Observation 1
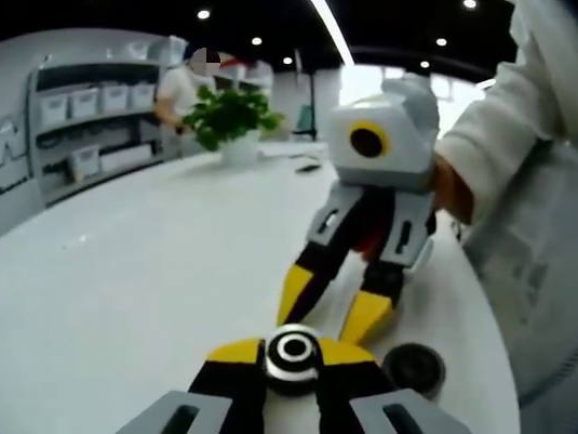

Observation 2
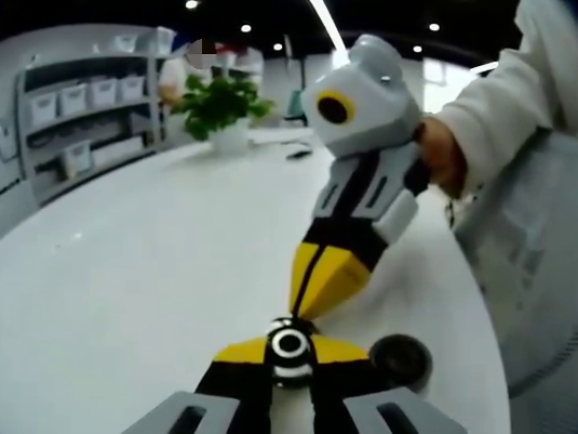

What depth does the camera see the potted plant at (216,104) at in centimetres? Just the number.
65.9

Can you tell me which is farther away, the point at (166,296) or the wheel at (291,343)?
point at (166,296)

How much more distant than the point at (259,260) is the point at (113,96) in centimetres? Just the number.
119.7

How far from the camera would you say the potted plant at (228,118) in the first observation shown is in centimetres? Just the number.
69.3

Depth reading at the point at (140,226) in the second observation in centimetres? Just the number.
29.8

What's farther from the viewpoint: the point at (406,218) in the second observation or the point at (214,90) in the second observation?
point at (214,90) in the second observation

